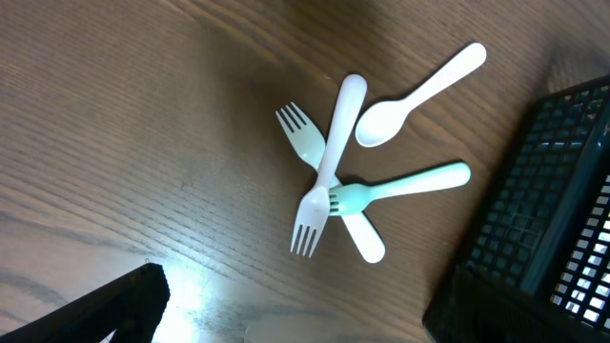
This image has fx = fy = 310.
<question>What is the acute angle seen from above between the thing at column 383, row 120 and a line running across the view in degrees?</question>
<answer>37°.</answer>
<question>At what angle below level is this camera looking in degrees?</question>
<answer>78°.</answer>
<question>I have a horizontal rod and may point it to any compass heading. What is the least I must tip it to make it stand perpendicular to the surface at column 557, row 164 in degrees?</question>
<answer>9°.</answer>
